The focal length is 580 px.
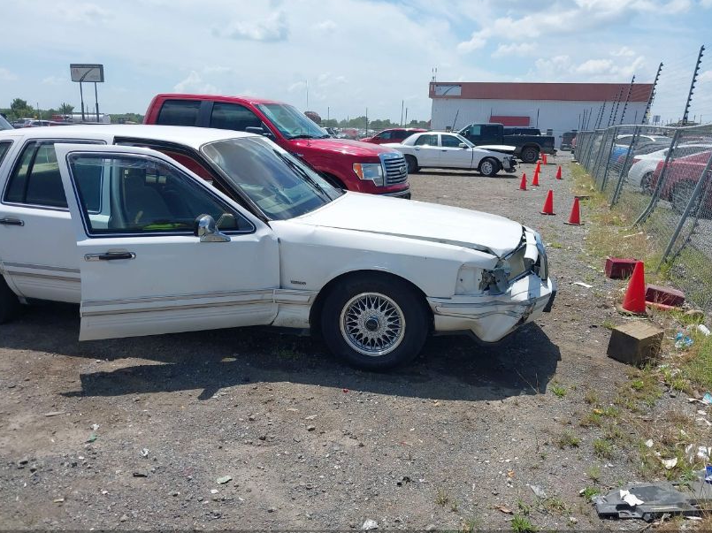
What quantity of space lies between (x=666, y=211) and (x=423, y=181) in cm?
1091

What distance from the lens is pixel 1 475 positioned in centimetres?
309

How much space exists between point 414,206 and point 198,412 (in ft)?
8.52

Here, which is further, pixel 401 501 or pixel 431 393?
pixel 431 393

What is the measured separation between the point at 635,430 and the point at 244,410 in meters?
2.45

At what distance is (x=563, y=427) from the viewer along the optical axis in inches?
141

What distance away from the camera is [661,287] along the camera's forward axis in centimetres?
595

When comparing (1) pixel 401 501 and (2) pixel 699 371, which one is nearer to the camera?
(1) pixel 401 501

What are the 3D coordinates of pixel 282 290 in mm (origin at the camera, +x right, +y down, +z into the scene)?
(-533, 173, 4195)

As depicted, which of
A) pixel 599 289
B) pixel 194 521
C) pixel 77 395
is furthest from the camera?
pixel 599 289

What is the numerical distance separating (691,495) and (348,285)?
2.35 metres

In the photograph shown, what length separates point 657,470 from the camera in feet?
10.4

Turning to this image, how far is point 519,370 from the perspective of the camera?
4382 millimetres

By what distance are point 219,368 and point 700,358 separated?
3689 millimetres

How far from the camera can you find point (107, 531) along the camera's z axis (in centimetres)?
268

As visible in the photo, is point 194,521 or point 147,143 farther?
point 147,143

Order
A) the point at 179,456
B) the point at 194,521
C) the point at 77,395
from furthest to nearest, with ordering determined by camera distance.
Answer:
the point at 77,395, the point at 179,456, the point at 194,521

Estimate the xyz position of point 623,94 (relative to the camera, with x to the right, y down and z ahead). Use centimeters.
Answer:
(2357, -1522, 5098)

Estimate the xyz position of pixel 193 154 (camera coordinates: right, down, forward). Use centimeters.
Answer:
(-124, -85, 438)

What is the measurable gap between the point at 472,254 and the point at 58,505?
283 centimetres

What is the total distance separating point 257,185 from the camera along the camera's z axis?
180 inches

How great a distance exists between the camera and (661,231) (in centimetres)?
811

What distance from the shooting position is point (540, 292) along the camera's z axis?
430 cm
